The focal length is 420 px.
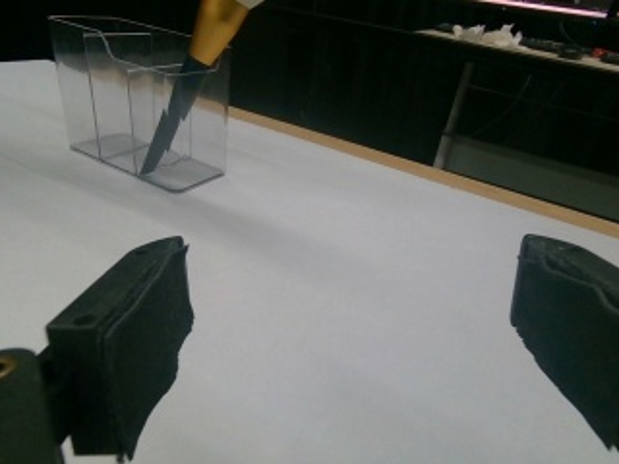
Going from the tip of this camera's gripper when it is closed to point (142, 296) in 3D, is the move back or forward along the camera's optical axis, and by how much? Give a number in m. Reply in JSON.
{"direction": "back", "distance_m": 0.043}

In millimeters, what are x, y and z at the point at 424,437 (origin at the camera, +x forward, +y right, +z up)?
(167, 46, -83)

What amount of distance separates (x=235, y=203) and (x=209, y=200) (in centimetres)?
1.9

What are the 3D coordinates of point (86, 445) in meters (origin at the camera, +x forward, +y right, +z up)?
(0.063, -0.034, -0.032)

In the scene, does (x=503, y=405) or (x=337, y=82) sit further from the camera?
(x=337, y=82)

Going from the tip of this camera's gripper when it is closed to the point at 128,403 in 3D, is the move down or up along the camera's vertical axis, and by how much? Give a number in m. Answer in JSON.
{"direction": "down", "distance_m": 0.020}

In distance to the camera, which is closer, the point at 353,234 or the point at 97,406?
the point at 97,406

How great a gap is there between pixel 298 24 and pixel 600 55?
2.989 ft

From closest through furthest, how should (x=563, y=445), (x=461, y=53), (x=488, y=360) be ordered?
(x=563, y=445) → (x=488, y=360) → (x=461, y=53)

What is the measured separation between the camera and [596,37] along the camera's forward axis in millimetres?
1314

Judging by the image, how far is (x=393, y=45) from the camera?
1081mm

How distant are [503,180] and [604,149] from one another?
353mm

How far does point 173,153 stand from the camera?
31.3 centimetres

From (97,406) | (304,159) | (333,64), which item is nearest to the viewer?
(97,406)

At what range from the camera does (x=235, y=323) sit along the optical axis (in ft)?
0.68

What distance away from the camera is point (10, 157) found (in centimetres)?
32.7

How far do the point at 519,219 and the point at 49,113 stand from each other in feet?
1.51

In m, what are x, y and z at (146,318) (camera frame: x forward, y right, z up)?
(0.071, -0.027, -0.014)

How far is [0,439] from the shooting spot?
0.04 m

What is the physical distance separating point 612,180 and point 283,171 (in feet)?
5.12

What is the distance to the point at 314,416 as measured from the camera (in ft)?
0.55

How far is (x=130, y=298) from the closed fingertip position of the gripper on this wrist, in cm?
5.9

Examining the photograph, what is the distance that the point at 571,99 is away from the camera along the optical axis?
4.969ft

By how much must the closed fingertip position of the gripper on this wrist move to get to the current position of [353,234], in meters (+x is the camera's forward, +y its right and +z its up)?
(0.184, 0.021, 0.004)

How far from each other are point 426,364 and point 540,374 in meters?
0.06

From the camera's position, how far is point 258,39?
1.54m
